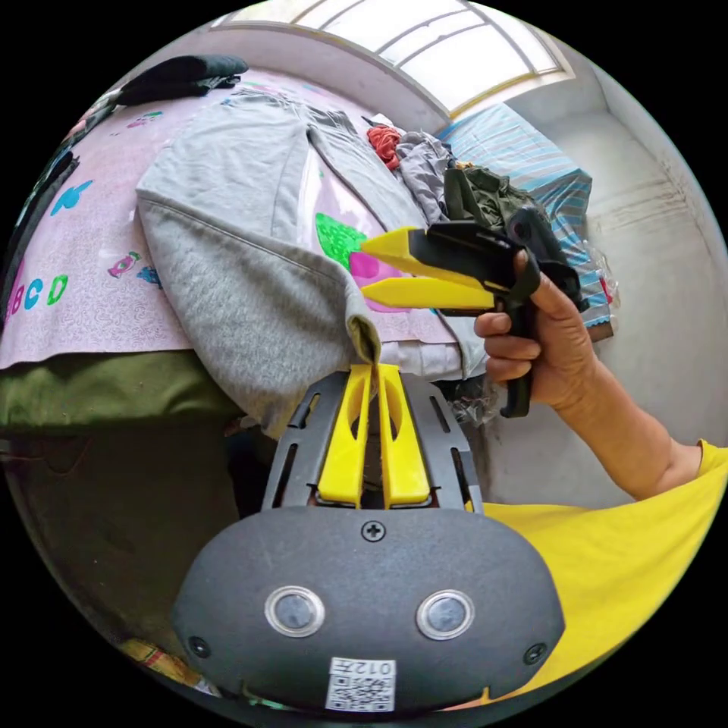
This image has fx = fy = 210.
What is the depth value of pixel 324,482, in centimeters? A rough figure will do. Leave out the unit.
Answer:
6
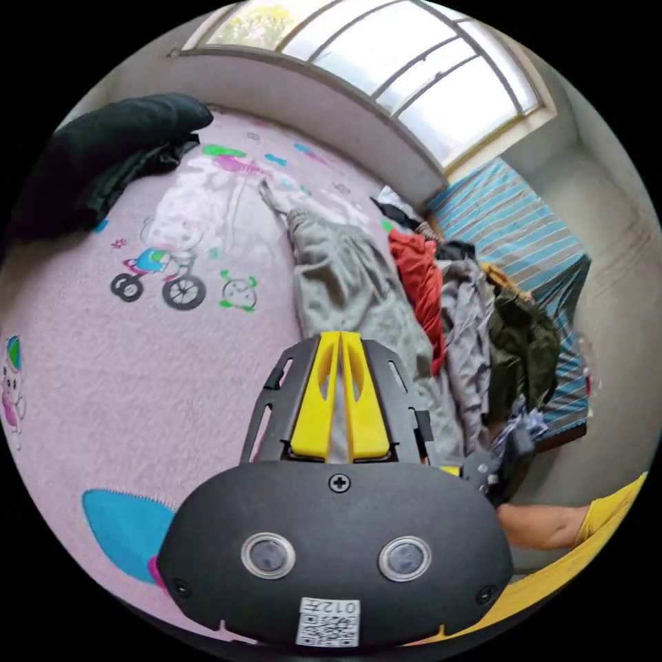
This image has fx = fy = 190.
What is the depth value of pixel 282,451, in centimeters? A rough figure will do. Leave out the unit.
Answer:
6
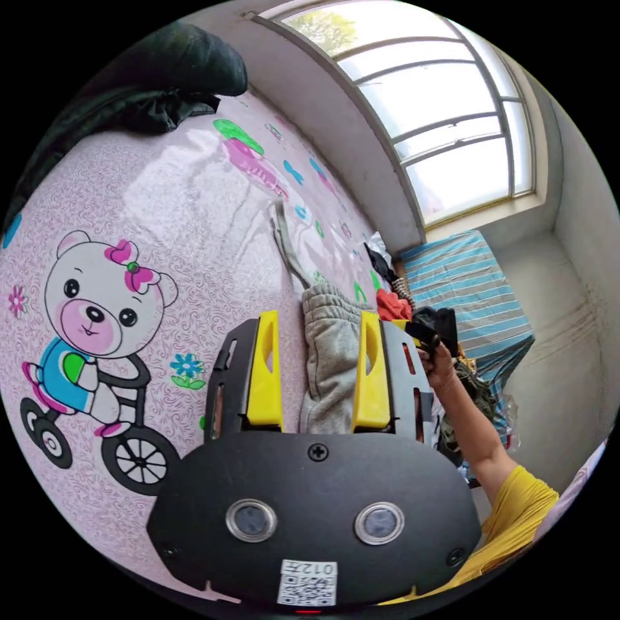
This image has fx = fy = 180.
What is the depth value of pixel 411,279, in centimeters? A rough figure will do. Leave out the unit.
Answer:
161
